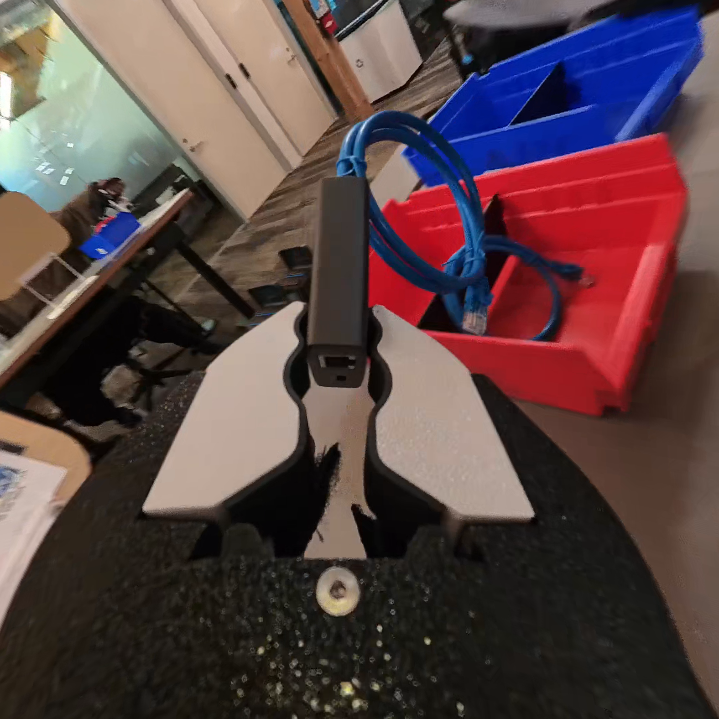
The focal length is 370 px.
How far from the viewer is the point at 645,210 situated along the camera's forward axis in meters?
0.33

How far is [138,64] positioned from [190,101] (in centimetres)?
50.5

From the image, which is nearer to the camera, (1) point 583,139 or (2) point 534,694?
(2) point 534,694

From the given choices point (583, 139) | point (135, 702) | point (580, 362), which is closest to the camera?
point (135, 702)

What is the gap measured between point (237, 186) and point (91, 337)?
124.03 inches

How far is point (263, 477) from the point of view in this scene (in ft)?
0.23

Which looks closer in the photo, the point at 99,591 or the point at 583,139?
the point at 99,591

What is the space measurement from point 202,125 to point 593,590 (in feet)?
15.41

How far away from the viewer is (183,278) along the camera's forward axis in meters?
4.12

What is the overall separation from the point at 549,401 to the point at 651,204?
19.6 centimetres

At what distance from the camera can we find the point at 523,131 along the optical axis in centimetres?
42.3

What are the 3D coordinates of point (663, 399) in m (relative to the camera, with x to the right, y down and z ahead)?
(0.215, 0.026, 0.283)

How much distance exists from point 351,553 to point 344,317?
0.957 feet

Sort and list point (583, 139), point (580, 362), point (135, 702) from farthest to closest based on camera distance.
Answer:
point (583, 139), point (580, 362), point (135, 702)

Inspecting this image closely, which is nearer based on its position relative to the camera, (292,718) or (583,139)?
(292,718)

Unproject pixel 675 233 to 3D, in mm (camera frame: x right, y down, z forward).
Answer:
(244, -102, 300)

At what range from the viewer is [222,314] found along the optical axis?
2773mm

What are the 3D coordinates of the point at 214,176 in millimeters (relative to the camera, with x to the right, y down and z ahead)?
(-1616, -2026, 3778)

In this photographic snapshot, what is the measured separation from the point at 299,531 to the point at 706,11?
1042 mm

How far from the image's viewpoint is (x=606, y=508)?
0.228 ft

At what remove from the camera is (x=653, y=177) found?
31.3cm

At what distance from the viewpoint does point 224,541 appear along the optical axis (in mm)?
59

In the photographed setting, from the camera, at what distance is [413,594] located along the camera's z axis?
0.171ft
